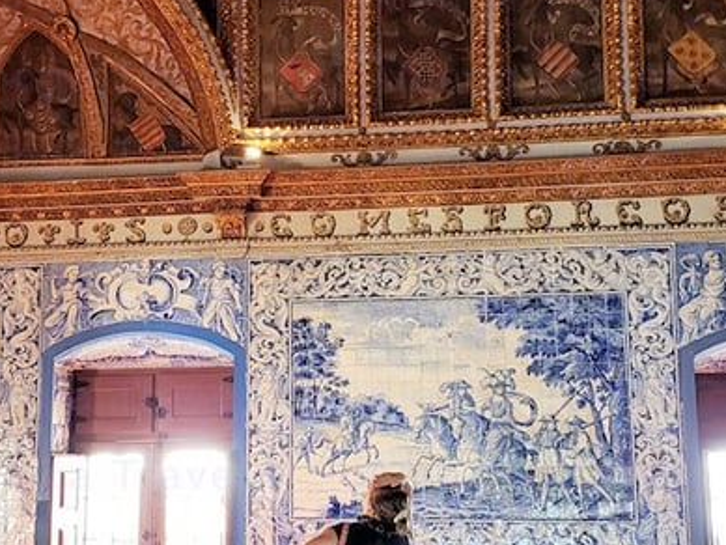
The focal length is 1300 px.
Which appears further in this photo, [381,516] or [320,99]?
[320,99]

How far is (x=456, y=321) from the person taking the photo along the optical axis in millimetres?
11562

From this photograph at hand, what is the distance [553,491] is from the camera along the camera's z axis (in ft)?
36.7

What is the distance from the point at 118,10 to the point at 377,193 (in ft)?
9.57

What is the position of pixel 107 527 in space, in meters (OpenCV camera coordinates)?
(-2.49, 2.48, 12.50)

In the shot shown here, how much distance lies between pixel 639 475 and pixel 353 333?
276 cm

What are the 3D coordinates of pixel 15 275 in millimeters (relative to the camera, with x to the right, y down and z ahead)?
(-3312, 26, 12225)

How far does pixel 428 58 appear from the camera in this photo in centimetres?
1188

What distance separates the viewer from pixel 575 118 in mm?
11711

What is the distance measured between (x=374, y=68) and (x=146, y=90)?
7.24ft

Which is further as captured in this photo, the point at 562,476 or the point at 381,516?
the point at 562,476

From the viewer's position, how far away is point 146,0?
1158cm

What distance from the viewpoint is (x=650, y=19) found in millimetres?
11602

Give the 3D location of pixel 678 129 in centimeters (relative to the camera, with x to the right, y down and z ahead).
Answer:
(278, -126, 1157)

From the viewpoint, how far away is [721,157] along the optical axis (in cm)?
1135

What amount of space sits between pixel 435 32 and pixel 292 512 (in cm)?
451

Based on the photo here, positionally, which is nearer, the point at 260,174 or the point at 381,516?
the point at 381,516

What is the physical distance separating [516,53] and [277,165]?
7.90 ft

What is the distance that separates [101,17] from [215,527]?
4930mm

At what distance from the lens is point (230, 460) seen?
12012 millimetres

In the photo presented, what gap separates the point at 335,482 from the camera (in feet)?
37.6
